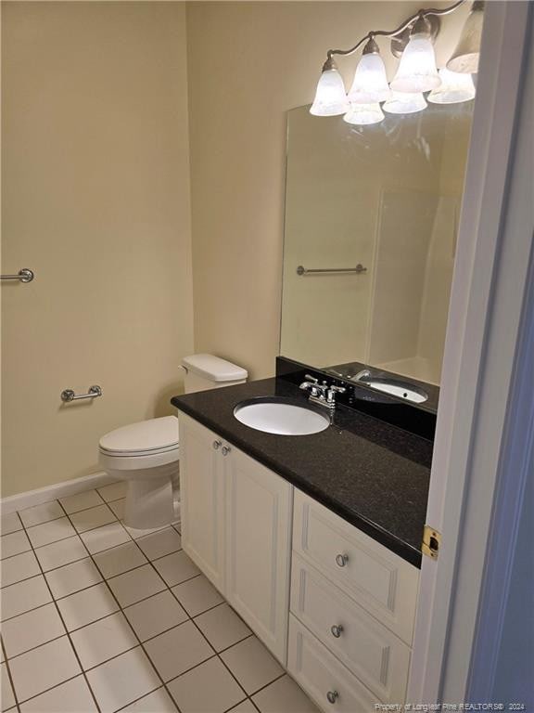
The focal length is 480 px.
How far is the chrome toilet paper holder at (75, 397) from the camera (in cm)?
252.7
